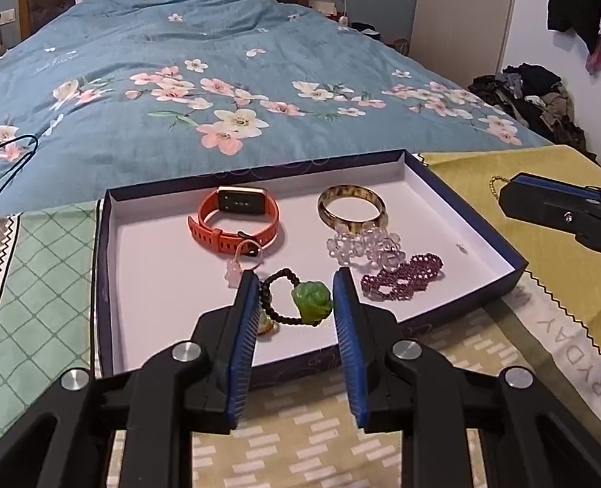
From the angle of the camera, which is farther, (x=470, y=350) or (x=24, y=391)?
(x=470, y=350)

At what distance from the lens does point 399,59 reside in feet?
3.657

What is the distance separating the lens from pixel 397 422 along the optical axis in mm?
73

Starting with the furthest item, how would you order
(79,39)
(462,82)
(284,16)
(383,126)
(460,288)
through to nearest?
(462,82)
(284,16)
(79,39)
(383,126)
(460,288)

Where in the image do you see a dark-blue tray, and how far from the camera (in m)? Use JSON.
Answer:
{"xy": [100, 280], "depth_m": 0.217}

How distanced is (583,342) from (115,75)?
0.900 meters

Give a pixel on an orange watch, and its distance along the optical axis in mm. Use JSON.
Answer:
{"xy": [239, 215], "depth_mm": 321}

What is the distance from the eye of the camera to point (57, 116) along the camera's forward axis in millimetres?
580

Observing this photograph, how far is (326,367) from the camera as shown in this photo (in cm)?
21.6

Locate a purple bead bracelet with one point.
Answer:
(402, 277)

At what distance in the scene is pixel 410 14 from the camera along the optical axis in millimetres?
2270

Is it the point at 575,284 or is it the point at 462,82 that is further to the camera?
the point at 462,82

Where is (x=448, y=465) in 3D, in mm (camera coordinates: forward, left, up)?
(52, -25, -39)

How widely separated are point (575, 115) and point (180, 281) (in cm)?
186.2

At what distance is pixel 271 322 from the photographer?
236mm

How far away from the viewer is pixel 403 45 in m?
2.416

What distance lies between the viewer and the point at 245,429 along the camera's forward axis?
18.8cm

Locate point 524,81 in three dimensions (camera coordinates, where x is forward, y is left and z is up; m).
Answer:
(1.384, -1.051, 0.708)

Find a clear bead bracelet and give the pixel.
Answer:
(364, 245)

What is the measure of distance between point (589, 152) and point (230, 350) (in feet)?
6.001

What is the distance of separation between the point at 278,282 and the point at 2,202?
1.388ft

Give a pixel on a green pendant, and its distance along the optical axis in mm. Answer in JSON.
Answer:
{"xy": [312, 301], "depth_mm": 126}

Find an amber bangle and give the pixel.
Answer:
(351, 204)
